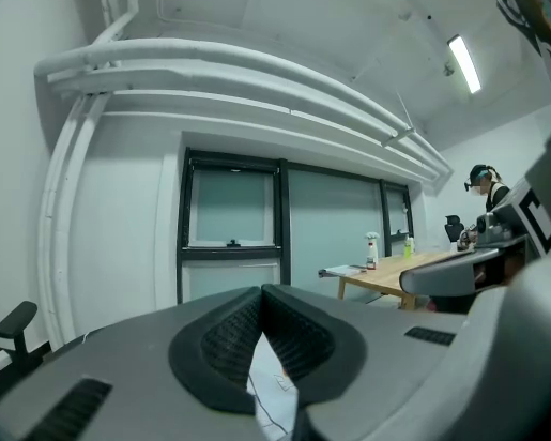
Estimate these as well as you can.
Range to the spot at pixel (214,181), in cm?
The depth is 131.2 cm.

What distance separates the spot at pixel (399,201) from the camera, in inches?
96.9 in or so.

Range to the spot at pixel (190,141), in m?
It's roughly 1.075 m from the lens.

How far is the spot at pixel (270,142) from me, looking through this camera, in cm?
Approximately 119.9 cm.

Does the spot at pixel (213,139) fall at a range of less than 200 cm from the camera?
Yes

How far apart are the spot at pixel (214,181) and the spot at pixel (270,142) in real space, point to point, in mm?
They're about 581 mm apart.

